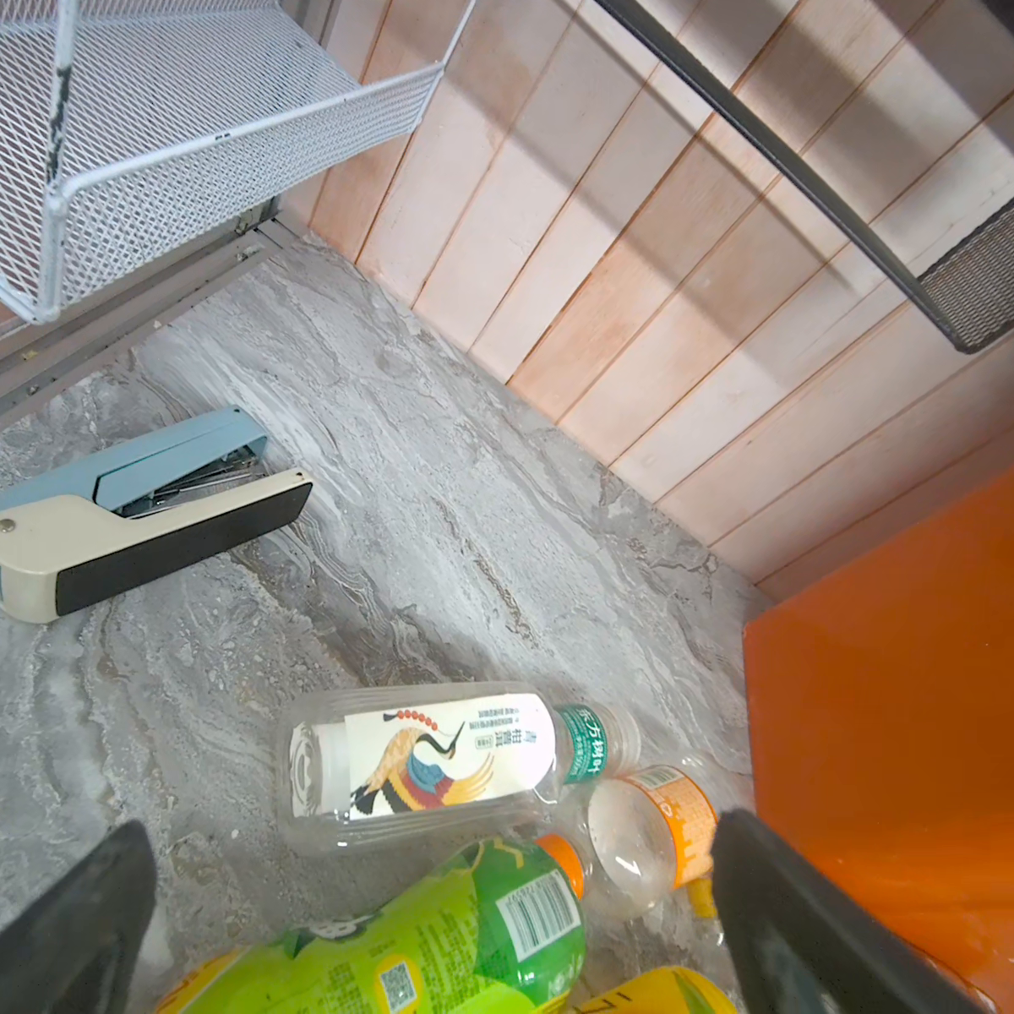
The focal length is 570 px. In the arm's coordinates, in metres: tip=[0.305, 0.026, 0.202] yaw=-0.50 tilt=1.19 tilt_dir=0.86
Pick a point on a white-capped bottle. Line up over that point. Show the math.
White-capped bottle: at (395, 762)
Going straight down, the gripper lands at: (200, 948)
Error right in the picture ≈ 0.052 m
Error up in the picture ≈ 0.057 m
Picture right, in the arm's axes = (cos(yaw), sin(yaw)) = (cos(-0.50), sin(-0.50)) = (0.878, -0.479)
Picture up, in the arm's axes = (-sin(yaw), cos(yaw)) = (0.479, 0.878)
Move = error right * picture right + error up * picture up = 0.052 * (0.878, -0.479) + 0.057 * (0.479, 0.878) = (0.073, 0.025) m
Goal = tip + move = (0.305, 0.026) + (0.073, 0.025) = (0.378, 0.051) m
Length of the move = sqrt(0.073^2 + 0.025^2) = 0.077 m
Lined up before moving (within 0.02 m)? 0.077 >= 0.02, so no
